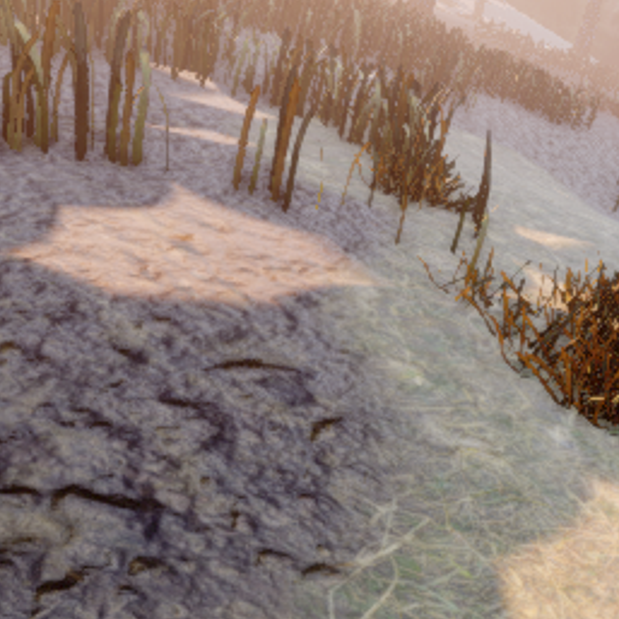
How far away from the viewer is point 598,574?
3208 millimetres

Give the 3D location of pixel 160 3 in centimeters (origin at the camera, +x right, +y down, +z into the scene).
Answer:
(-270, -578, 1741)

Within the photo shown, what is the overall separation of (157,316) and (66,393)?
1093 mm

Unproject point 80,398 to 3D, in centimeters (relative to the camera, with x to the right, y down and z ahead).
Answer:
(-102, 44, 378)

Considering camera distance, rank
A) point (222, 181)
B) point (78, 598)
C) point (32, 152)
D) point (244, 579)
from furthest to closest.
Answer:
point (222, 181) > point (32, 152) > point (244, 579) > point (78, 598)

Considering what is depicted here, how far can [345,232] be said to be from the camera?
24.4 ft

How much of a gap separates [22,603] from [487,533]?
6.23 ft

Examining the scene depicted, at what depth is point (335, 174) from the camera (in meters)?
9.63

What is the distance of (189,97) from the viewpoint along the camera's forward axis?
11780 millimetres

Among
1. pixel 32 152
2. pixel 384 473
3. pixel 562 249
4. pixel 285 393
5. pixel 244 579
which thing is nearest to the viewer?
pixel 244 579

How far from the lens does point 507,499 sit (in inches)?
144

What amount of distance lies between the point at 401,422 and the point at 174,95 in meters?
8.50

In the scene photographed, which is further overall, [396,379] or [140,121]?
[140,121]

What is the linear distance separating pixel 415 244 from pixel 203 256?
2462mm

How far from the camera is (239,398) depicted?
13.3 ft

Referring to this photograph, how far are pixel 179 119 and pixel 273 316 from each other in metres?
5.68

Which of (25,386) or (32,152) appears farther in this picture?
(32,152)

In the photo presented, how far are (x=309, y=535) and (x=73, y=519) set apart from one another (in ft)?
2.88

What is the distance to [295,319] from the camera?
17.1 ft

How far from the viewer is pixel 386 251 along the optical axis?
7.18 metres

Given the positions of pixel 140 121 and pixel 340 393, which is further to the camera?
pixel 140 121

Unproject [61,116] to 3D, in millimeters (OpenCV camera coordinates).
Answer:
(-2369, -1807, 8830)

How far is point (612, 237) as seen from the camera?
34.8 feet
